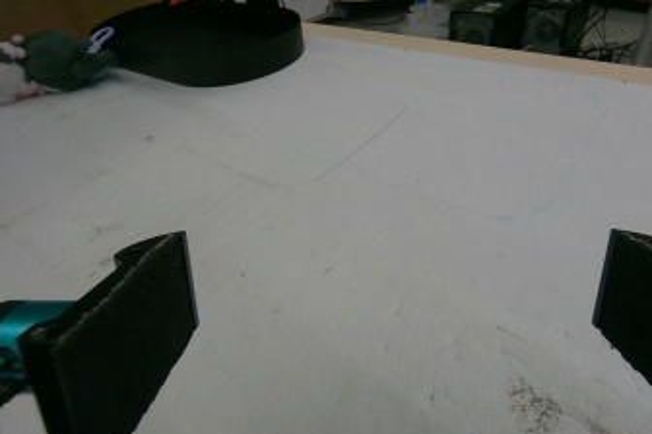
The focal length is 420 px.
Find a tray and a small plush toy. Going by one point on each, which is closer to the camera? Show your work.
Tray: at (208, 43), depth ~ 51.6 cm
Small plush toy: at (33, 61), depth ~ 41.7 cm
Comparison: 41.7 < 51.6
Closer to the camera: small plush toy
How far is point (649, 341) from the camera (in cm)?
8.2
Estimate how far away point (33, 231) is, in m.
0.26
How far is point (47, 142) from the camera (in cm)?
35.9
